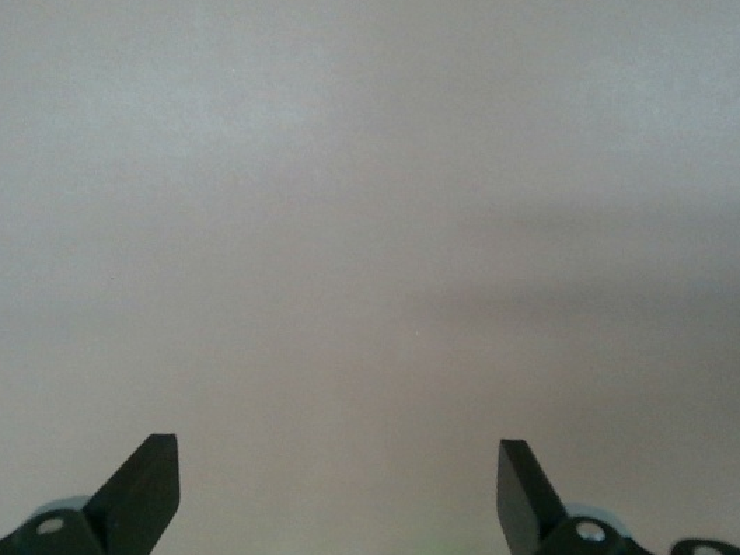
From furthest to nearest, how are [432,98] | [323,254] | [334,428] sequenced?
[334,428], [323,254], [432,98]

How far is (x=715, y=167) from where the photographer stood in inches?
22.55

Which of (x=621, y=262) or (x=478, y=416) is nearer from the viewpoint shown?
(x=621, y=262)

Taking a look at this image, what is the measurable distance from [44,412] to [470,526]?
536mm

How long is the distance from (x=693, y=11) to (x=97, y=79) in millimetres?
625

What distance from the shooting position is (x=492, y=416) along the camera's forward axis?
64.0 centimetres

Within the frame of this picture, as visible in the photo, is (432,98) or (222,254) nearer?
(432,98)

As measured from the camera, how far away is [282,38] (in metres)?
0.560

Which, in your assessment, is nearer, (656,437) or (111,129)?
(111,129)

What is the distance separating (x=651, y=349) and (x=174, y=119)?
58.9cm

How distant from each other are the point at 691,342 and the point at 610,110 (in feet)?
0.916

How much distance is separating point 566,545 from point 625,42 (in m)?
0.581

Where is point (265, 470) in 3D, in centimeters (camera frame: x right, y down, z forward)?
(-12.7, 23.4, 66.3)

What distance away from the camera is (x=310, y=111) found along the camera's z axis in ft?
1.884

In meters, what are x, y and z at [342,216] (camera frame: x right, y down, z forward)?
(-0.030, -0.067, 0.597)

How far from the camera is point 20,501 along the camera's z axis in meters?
0.682

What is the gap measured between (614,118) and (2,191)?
0.674m

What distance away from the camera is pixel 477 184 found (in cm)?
58.5

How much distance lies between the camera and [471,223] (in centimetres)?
59.4

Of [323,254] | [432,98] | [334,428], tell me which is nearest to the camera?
[432,98]

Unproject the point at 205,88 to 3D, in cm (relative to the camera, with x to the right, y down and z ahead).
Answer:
(-17.5, -20.1, 57.3)

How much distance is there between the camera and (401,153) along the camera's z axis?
581mm

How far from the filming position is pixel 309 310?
62.0cm
